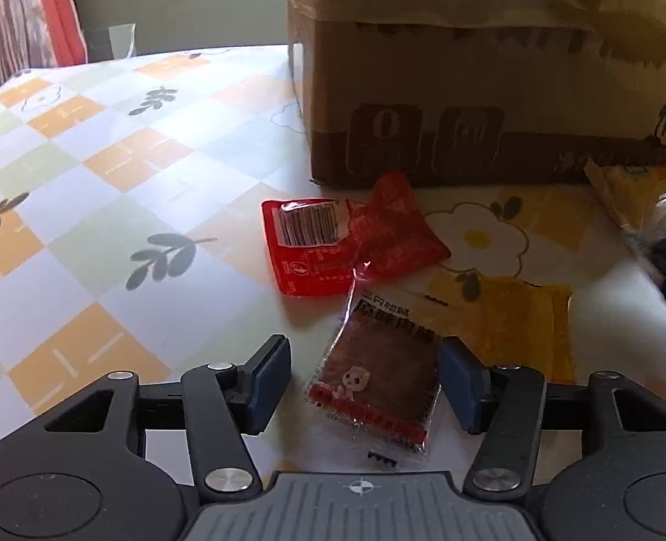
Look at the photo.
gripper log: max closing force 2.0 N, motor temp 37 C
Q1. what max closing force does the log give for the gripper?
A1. The log gives a max closing force of 2.0 N.

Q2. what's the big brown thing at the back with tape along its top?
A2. It's a cardboard box.

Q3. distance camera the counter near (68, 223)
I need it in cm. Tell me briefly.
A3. 21.9 cm, roughly.

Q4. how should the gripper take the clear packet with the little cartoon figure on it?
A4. Grip gently by the side edges, don't squeeze hard

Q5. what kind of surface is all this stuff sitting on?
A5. A table with a patterned tablecloth

